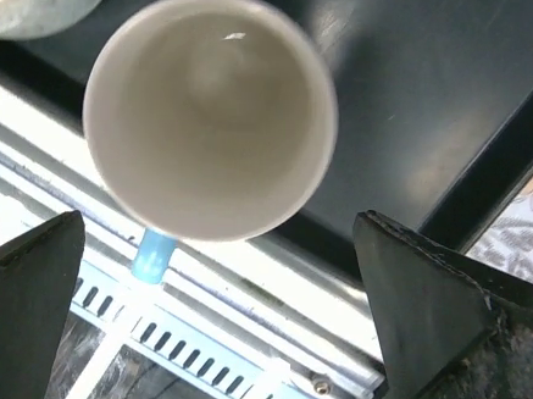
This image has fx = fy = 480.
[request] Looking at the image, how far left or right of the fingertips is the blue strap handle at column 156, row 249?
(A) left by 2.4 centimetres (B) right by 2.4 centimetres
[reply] A
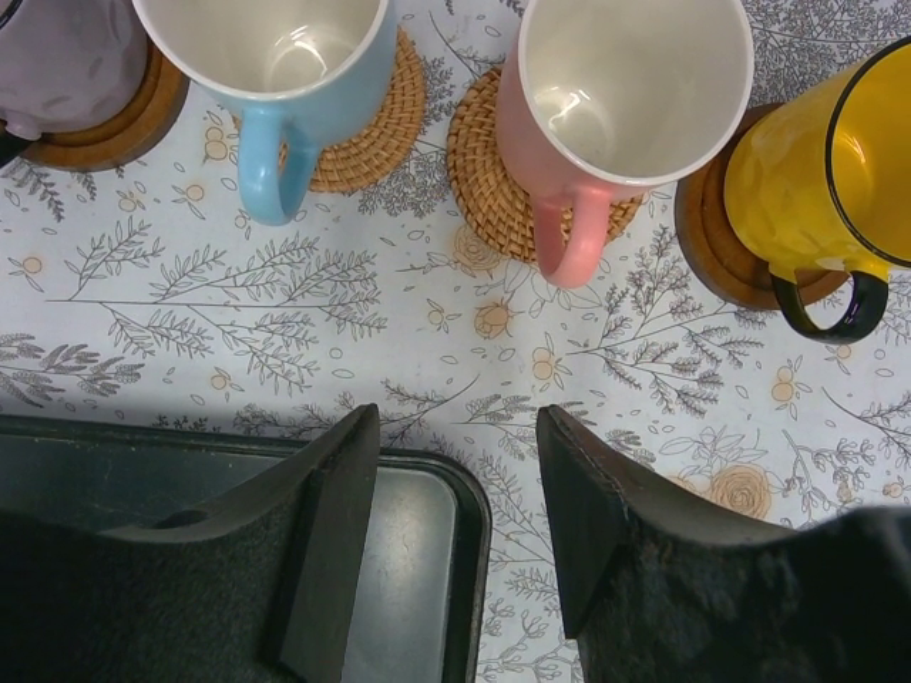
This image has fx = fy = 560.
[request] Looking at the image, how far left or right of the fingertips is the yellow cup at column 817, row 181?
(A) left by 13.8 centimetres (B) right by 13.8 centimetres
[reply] B
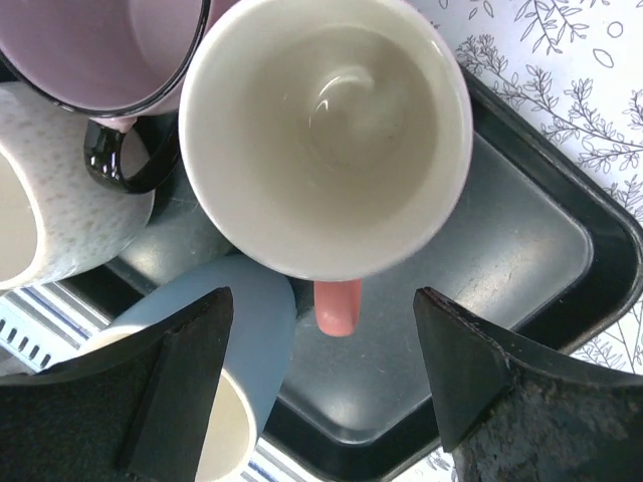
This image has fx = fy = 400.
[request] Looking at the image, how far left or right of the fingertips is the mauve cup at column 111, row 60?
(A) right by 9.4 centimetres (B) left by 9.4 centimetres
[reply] B
